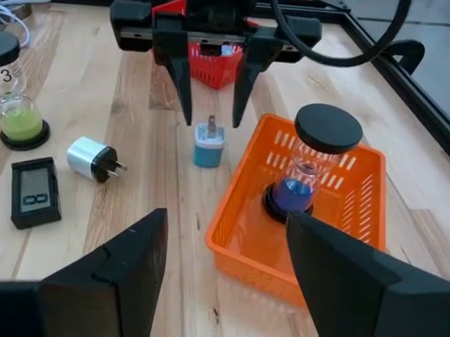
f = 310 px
Query: Should someone behind the camera, looking the same way, grab the adapter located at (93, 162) with their right or left hand to avoid reaching across their body?
Result: left
Query: Poking the adapter so it moves away from the image's vertical centre line: left or right side?
Result: right
